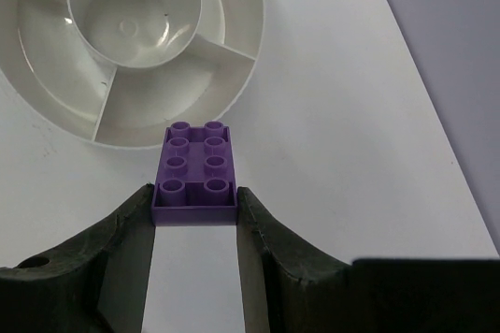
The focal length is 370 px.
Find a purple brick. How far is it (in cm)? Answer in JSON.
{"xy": [195, 172], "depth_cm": 14.7}
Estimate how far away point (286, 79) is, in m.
0.322
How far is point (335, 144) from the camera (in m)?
0.346
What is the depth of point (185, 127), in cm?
17.8
